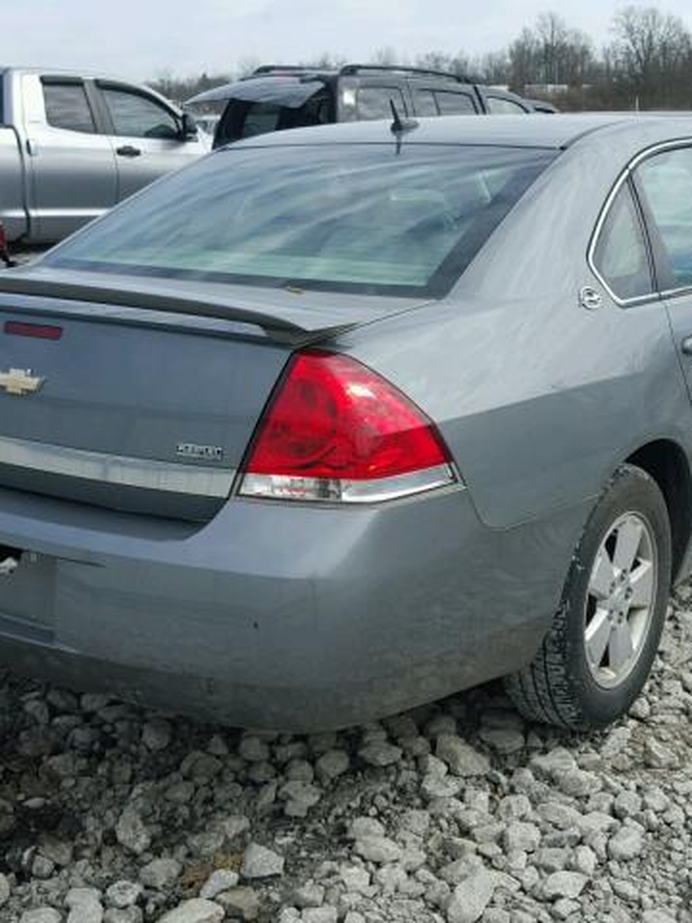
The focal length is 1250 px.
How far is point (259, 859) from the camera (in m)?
2.614
